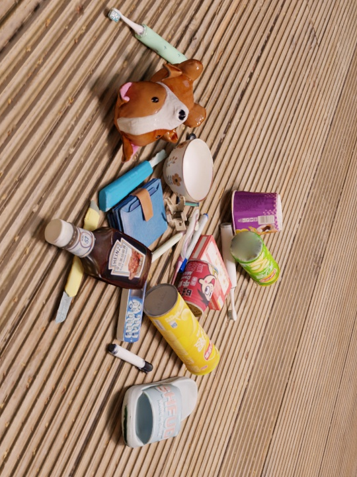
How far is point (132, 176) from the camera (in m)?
0.998
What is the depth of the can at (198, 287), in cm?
115.0
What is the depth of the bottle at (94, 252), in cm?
89.0
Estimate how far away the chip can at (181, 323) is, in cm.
111.1
